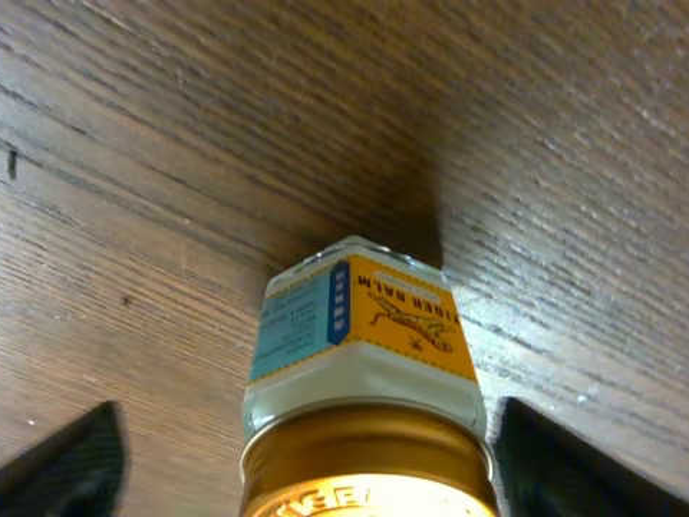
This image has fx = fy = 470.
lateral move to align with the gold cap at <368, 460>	8 mm right
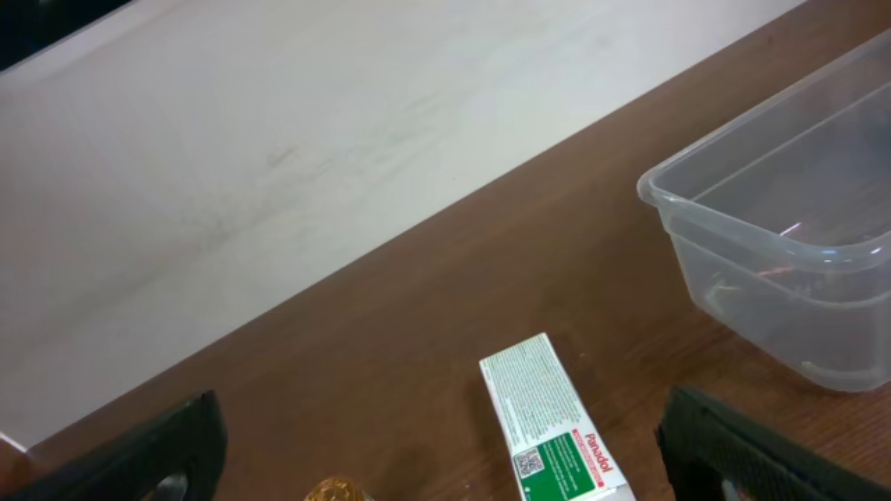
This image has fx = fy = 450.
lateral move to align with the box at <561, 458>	60 mm right
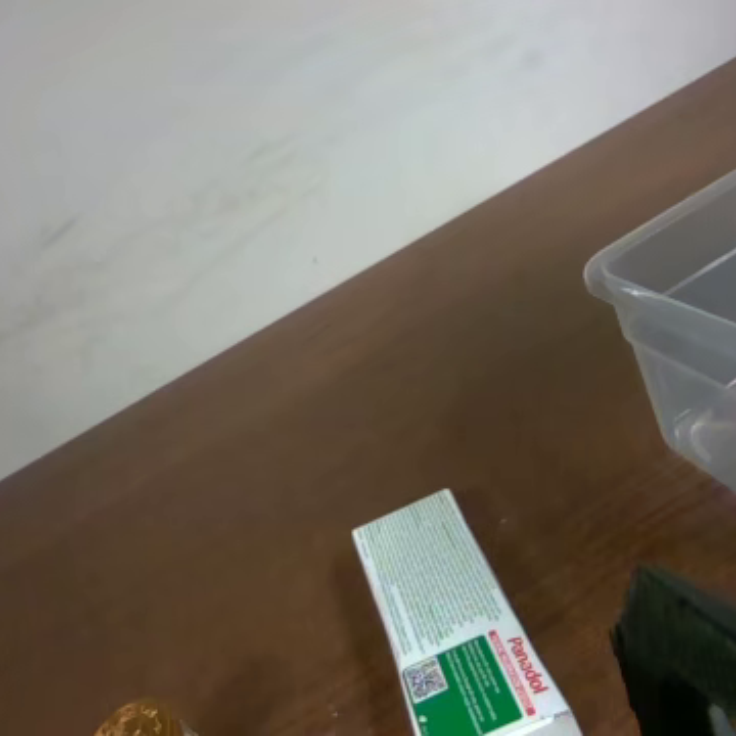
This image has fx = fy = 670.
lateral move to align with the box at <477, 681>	61 mm right
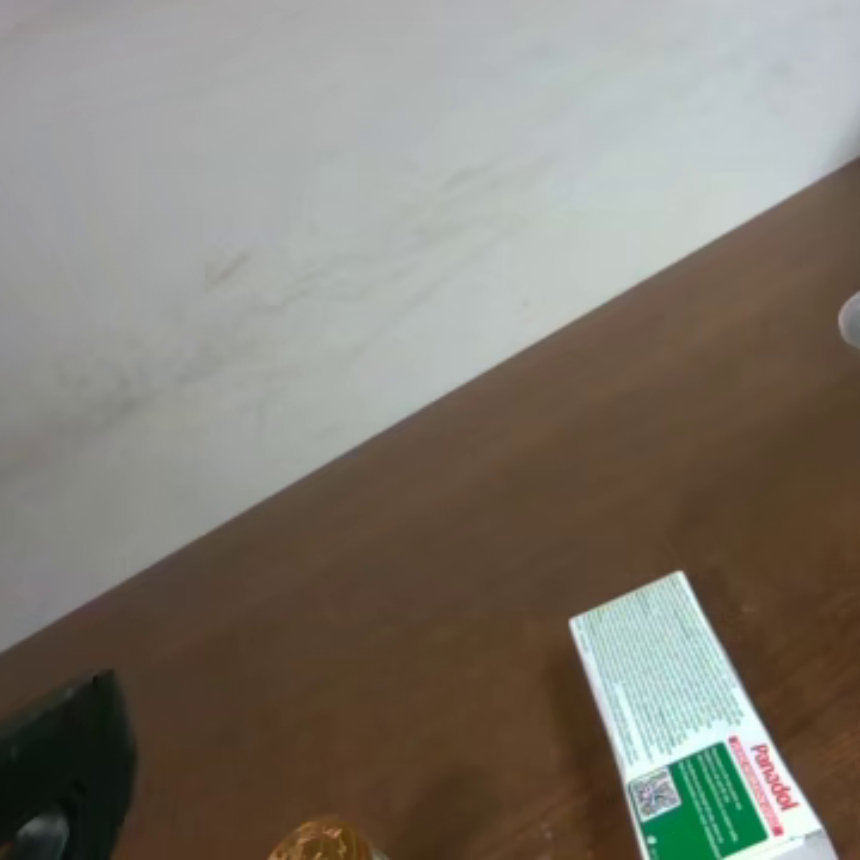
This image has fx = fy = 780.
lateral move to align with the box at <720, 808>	61 mm right
